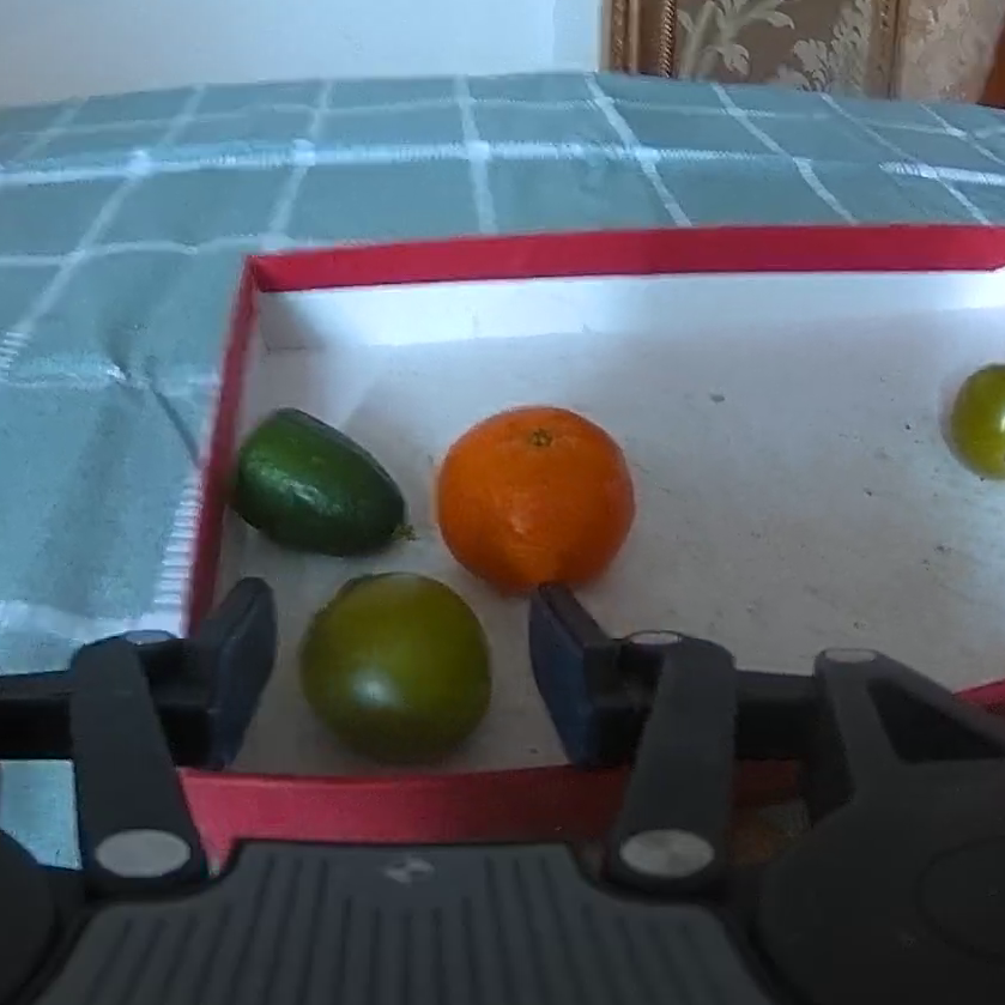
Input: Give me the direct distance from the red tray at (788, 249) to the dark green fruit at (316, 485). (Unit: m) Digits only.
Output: 0.196
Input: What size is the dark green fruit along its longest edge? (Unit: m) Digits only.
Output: 0.041
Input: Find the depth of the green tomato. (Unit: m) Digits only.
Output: 0.151
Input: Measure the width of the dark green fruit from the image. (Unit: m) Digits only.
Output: 0.029
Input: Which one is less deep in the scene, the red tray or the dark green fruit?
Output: dark green fruit
